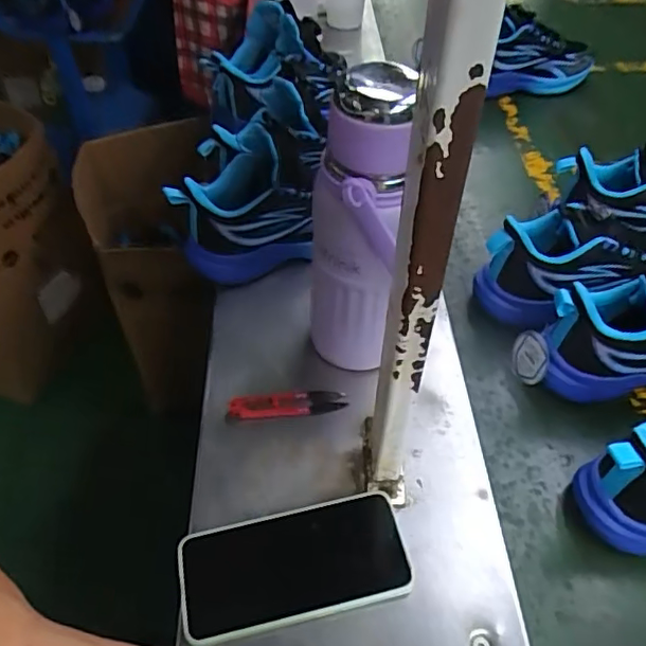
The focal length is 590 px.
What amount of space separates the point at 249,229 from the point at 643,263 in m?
0.394

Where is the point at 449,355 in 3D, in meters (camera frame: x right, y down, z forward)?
(0.122, 0.031, 0.571)

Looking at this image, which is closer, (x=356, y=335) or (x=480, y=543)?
(x=480, y=543)

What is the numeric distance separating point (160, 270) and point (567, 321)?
0.691 m

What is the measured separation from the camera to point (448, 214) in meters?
0.271

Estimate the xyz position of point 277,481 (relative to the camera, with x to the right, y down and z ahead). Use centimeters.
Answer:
(-3.6, 12.7, 47.6)

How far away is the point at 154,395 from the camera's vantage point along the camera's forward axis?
1.272 m

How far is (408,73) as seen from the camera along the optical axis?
1.260 feet

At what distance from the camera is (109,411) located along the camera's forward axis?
1349 millimetres

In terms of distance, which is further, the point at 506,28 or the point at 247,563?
the point at 506,28

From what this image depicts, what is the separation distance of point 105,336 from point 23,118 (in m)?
0.513

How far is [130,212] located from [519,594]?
44.47 inches

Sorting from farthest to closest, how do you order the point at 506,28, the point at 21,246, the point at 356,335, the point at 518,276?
the point at 21,246 > the point at 506,28 > the point at 518,276 > the point at 356,335

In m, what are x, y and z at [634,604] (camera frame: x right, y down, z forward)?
(0.233, 0.210, 0.443)

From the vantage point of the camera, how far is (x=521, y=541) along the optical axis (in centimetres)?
46.9

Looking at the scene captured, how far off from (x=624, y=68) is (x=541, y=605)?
3.055ft

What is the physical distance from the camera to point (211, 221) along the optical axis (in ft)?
1.883

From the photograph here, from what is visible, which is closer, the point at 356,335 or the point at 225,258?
the point at 356,335

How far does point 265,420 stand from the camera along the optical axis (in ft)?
1.694

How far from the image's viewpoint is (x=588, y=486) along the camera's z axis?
0.464m

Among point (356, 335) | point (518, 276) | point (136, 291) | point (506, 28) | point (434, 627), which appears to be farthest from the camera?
point (136, 291)

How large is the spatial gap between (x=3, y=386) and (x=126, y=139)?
0.648 metres

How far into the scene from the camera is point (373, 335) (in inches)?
20.03
